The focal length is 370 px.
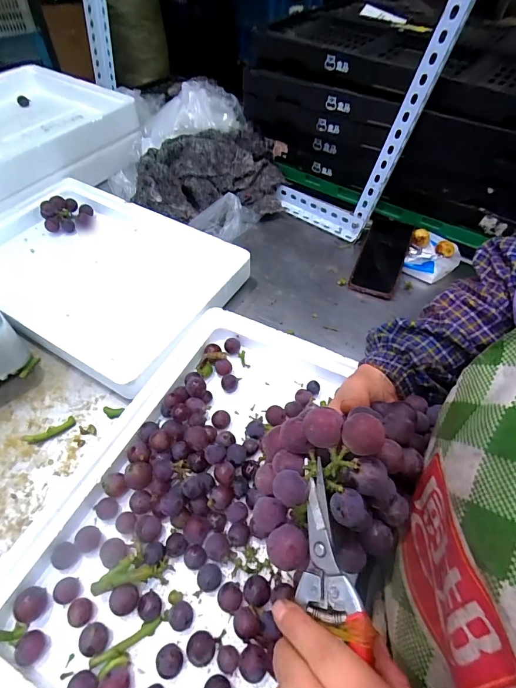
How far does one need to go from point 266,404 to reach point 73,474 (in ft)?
0.798

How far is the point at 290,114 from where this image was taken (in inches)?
27.13

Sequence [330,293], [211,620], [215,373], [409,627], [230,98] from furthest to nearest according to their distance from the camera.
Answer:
[230,98]
[330,293]
[215,373]
[211,620]
[409,627]

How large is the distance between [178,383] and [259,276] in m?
0.267

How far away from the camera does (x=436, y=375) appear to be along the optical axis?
372mm

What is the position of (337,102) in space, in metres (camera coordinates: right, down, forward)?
(0.134, -0.406, 0.620)

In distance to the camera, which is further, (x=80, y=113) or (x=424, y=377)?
(x=80, y=113)

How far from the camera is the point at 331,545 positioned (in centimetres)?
23.0

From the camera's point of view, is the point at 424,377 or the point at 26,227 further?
the point at 26,227

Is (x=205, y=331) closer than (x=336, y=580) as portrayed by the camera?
No

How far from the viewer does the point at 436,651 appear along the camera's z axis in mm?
230

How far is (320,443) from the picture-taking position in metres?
0.245

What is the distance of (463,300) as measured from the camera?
1.264 feet

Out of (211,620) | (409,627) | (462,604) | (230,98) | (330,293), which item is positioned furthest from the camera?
(230,98)

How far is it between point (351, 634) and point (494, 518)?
0.101 m

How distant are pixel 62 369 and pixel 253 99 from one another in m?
0.595

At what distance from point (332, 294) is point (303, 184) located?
29.4 centimetres

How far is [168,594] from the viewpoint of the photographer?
1.153 ft

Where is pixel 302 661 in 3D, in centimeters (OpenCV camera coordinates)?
(2.4, 17.2, 20.0)

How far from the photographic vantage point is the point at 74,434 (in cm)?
46.3

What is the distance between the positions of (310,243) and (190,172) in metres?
0.277

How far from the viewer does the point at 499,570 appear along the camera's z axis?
0.186 meters

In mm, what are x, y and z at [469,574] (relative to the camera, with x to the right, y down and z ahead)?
(116, 126, 201)
